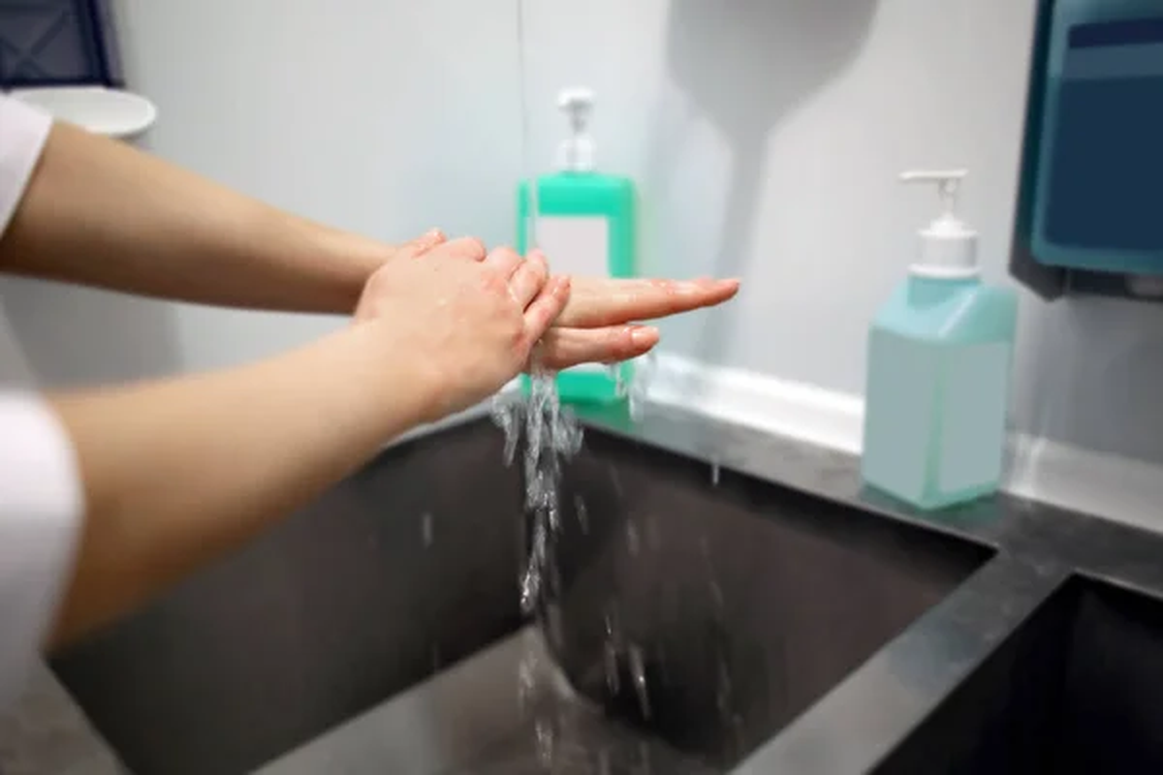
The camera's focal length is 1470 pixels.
Estimate the actual length of the soap dispenser pump seen at (x=939, y=369).
=> About 208mm.
is the soap dispenser pump seen at (x=939, y=369) over 48mm wide
=> Yes.
Longest visible extent of the soap bottle cap seen at (x=944, y=231)?
=> About 64mm.
